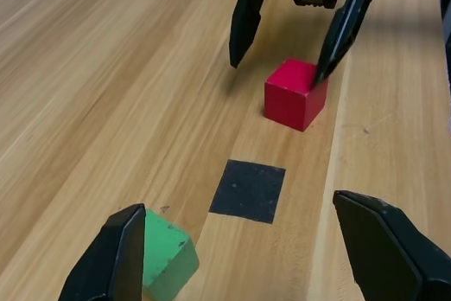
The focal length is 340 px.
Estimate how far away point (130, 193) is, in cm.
28.4
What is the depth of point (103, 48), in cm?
41.5
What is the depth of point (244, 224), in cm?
25.3
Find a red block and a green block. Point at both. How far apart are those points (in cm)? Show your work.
Red block: at (294, 105), depth ≈ 28.0 cm
Green block: at (170, 263), depth ≈ 20.1 cm
Offset in the image plane ≈ 14.9 cm
Depth offset = 28.0 - 20.1 = 7.9 cm
Straight-line distance = sqrt(offset in the image plane^2 + depth offset^2) = sqrt(14.9^2 + 7.9^2) = 16.9 cm
